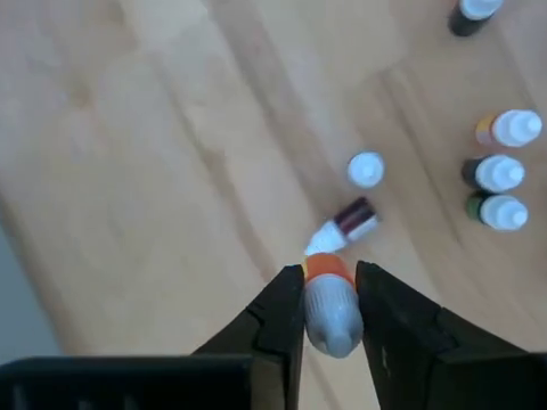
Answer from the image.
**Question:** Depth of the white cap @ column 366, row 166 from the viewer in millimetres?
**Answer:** 182

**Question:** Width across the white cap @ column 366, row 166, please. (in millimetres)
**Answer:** 17

